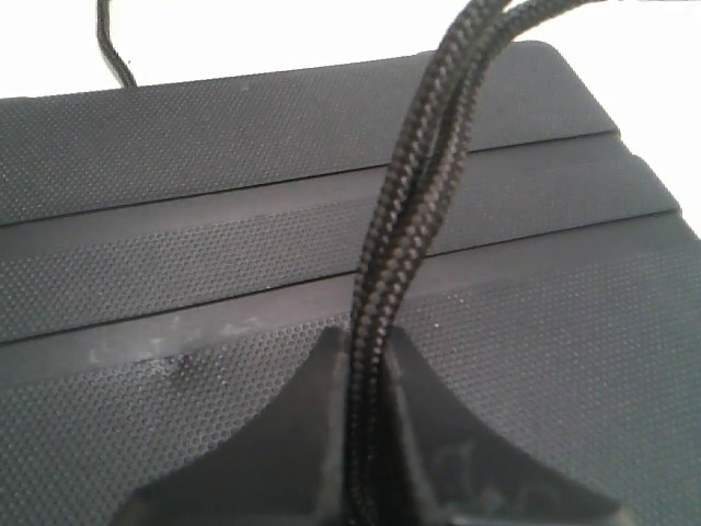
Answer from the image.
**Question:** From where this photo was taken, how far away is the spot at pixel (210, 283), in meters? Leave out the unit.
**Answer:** 0.149

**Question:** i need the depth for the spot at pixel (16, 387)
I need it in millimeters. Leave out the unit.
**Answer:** 129

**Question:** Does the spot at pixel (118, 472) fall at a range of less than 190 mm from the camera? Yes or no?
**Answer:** Yes

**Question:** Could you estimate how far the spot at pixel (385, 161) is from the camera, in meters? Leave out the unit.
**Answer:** 0.182

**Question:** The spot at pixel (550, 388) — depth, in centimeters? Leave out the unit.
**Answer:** 14.1

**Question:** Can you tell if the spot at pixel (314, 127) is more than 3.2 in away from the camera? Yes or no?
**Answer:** Yes

